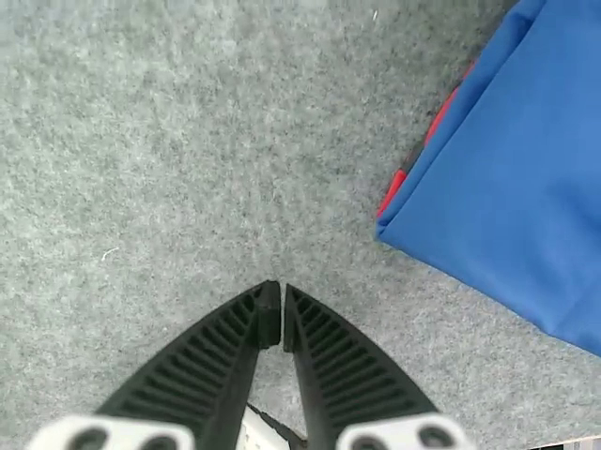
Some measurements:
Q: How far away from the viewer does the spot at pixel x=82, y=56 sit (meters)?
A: around 0.206 m
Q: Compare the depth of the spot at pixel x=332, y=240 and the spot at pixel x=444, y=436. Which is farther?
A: the spot at pixel x=332, y=240
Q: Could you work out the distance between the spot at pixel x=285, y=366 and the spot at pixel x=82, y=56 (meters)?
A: around 0.203 m
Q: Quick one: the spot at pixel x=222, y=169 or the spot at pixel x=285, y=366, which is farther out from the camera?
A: the spot at pixel x=285, y=366
